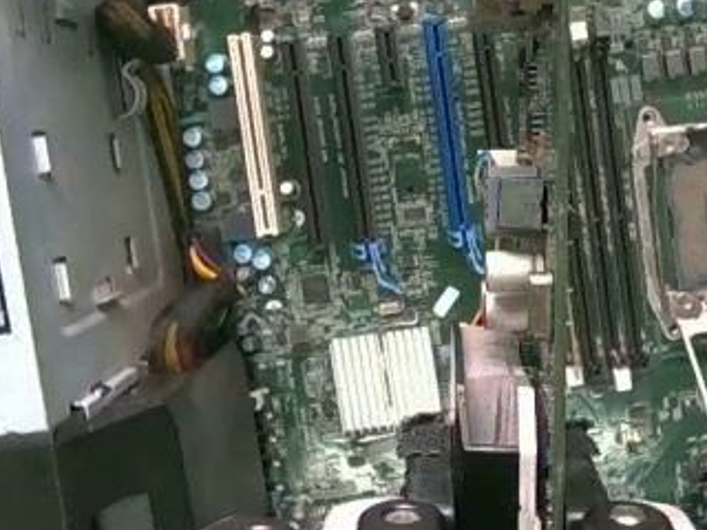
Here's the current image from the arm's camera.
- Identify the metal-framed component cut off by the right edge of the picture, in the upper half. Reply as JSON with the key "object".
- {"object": "CPU socket"}
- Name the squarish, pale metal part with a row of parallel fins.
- a heatsink
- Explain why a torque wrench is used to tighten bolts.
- It lets you tighten a bolt to a set torque, so it is neither too loose nor overtightened.
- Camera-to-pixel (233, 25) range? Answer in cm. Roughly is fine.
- 38 centimeters
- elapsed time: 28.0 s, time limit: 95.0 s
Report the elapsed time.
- The elapsed time is 28.0 s.
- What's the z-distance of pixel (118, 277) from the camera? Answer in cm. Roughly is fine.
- 32 centimeters
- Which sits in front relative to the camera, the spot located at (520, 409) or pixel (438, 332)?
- the spot located at (520, 409)
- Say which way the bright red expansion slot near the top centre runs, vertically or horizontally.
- The slot is blue, not red; it runs roughly vertically.
